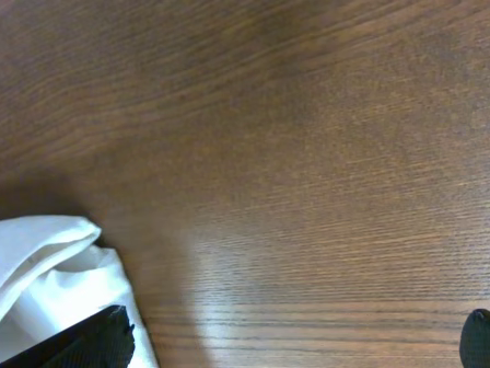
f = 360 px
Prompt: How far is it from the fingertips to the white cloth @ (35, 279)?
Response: 238 mm.

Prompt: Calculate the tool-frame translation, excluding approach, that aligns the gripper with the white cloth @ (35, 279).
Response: 183 mm to the left and 84 mm down.

